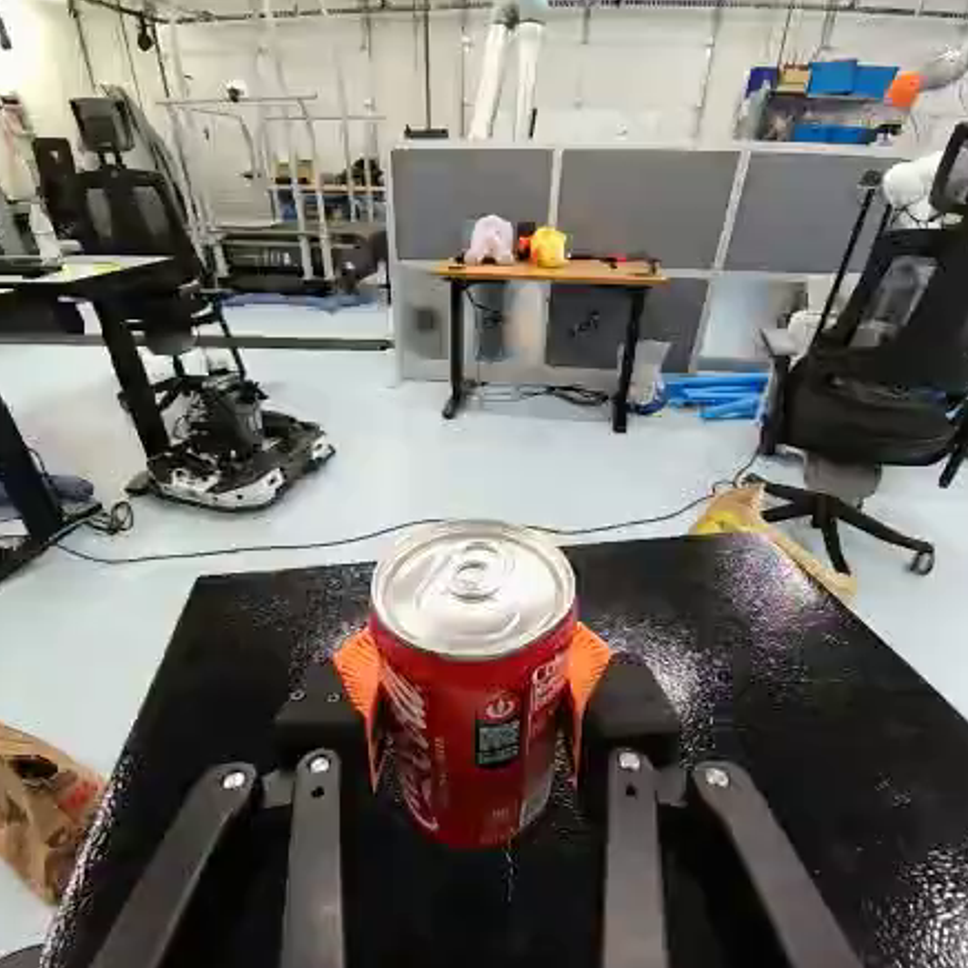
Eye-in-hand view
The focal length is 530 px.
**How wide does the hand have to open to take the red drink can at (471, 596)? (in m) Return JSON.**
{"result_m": 0.048}

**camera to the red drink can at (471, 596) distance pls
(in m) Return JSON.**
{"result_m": 0.136}

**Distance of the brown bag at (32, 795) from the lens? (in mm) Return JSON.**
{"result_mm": 800}

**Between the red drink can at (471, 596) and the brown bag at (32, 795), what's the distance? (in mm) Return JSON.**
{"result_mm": 1012}

